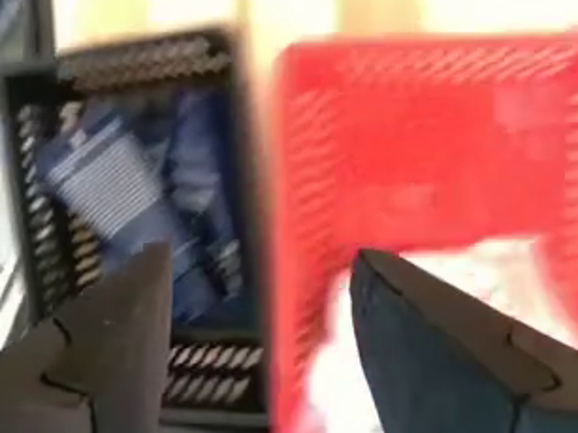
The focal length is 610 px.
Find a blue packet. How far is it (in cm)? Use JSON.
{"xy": [196, 177], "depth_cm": 26.8}
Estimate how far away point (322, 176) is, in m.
0.25
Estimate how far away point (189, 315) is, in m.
0.27
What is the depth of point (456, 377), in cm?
7.0
